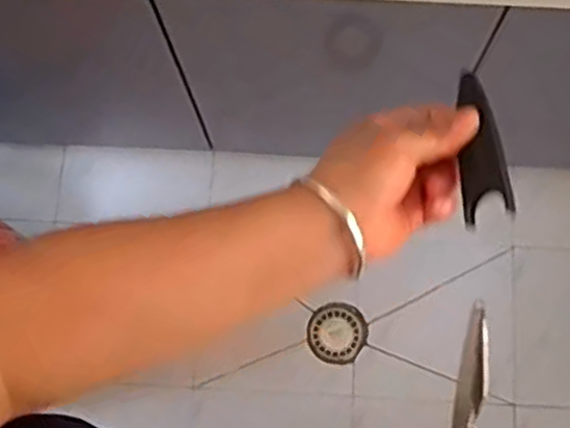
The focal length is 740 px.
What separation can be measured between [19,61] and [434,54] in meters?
0.826

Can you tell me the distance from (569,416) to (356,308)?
0.485m

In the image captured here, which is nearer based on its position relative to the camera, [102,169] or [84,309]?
[84,309]

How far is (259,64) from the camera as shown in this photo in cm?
155.3

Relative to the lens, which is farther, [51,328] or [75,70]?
[75,70]

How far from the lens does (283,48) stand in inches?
60.68

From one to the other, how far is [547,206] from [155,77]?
83.8cm

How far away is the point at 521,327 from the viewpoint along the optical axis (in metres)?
1.502

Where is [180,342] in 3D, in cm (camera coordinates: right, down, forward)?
(-5.9, 7.2, 42.3)

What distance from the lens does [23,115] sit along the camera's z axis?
149.9 centimetres

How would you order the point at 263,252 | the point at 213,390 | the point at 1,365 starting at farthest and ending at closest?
1. the point at 213,390
2. the point at 263,252
3. the point at 1,365

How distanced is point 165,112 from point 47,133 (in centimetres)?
24.3

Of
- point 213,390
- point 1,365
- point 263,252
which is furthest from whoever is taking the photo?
point 213,390

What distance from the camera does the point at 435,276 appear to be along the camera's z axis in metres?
1.456

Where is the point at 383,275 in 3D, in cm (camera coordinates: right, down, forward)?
(19.5, 12.1, 145.9)

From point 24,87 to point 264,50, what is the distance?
47.4 cm

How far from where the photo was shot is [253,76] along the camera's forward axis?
1.563m

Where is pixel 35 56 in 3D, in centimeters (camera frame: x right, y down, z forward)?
(-45.8, -29.1, 139.0)

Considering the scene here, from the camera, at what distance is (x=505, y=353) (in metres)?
1.447

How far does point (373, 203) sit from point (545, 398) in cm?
121.9

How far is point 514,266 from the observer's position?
147.9 cm

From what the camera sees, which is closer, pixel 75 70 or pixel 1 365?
pixel 1 365

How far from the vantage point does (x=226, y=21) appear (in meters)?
1.467
